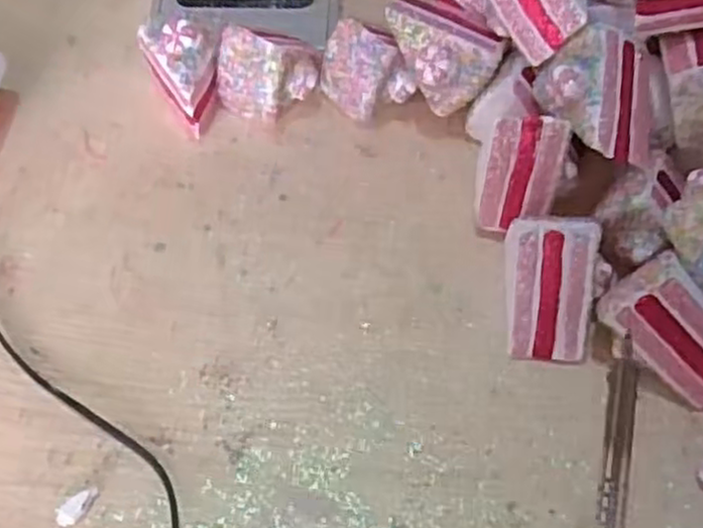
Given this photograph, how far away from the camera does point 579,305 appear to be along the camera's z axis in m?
0.483

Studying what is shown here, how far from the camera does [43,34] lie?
2.117 feet

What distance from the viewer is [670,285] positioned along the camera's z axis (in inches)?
17.44

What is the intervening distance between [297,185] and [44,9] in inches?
11.48

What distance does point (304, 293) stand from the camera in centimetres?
52.1

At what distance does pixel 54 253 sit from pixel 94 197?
0.053 m

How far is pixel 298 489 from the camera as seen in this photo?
0.453 metres

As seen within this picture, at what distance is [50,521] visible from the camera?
43.9 cm

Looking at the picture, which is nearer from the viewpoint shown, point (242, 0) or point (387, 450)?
point (387, 450)

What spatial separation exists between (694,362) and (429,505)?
0.181 meters

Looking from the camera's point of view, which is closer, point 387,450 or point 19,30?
point 387,450

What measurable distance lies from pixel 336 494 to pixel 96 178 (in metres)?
0.290

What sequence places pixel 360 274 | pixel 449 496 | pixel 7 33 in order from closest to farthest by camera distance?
pixel 449 496 < pixel 360 274 < pixel 7 33

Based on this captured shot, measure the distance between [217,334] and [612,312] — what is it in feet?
0.816

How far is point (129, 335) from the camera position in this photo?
502 millimetres

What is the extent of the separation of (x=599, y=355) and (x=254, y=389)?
221 mm

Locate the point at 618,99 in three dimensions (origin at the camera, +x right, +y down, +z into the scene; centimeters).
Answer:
(17.0, -10.5, 49.3)

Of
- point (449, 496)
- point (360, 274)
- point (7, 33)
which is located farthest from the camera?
point (7, 33)

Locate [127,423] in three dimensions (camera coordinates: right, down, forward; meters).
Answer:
(-0.136, 0.097, 0.471)

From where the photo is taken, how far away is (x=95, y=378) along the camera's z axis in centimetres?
48.5

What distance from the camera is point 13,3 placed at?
66.7 cm

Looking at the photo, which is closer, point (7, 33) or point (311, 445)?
point (311, 445)

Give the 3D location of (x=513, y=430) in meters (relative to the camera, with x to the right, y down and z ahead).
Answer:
(0.100, 0.102, 0.476)
